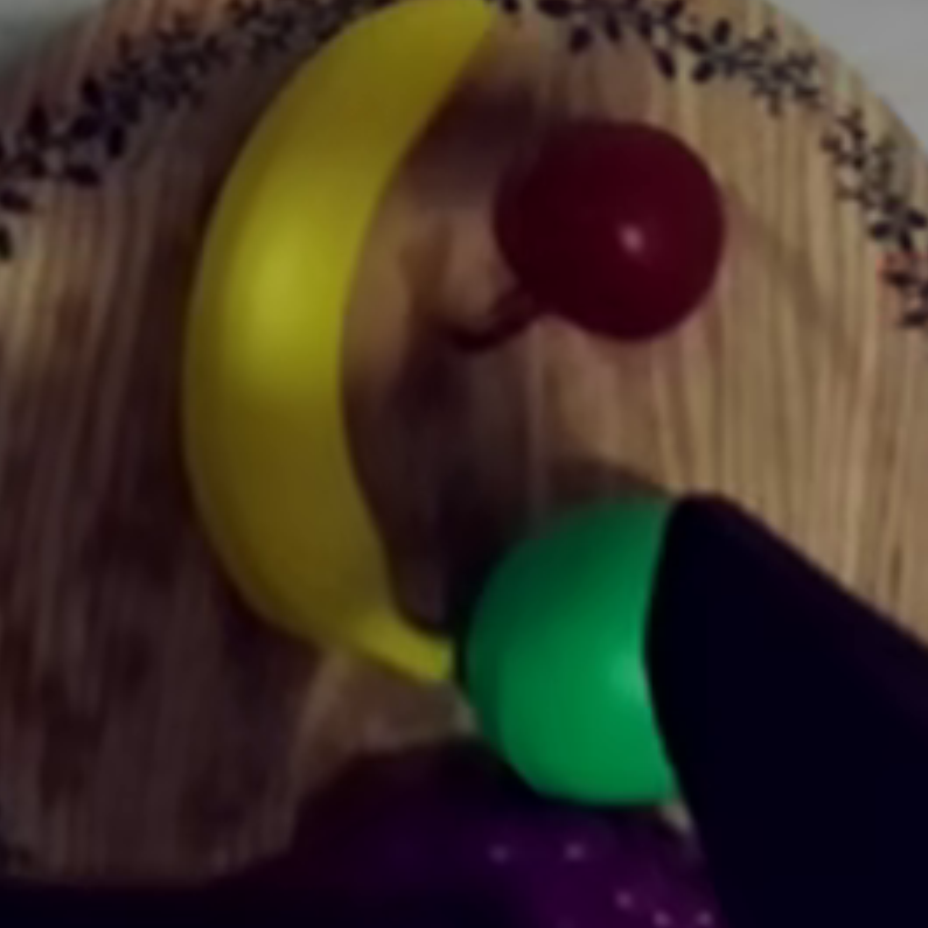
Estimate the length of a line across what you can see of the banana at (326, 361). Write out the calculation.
Actual size ≈ 12.6 cm
Opposite edges: (309, 634), (348, 30)
Size in pixels = √((348 - 309)² + (634 - 30)²) = 605 px
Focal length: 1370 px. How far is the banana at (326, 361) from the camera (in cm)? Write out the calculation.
Distance = focal length · actual size / size in pixels = 1370 · 12.6 / 605 = 28.5 cm
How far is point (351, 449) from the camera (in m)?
0.30
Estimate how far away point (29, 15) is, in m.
0.29
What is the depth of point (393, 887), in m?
0.25
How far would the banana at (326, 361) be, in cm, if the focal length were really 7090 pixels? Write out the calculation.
Distance = focal length · actual size / size in pixels = 7090 · 12.6 / 605 = 147.7 cm
